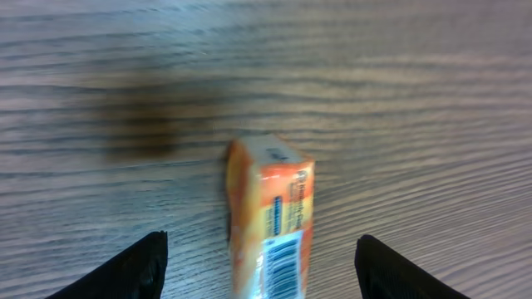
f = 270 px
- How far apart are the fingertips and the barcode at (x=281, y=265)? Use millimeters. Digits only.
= 10
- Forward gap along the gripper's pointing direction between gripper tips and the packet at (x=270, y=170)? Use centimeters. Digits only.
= 0.5
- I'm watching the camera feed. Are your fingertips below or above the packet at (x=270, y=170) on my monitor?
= below
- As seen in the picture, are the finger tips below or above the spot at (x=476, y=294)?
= above
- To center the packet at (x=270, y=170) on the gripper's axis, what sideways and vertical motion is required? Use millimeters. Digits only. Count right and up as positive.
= (2, 28)
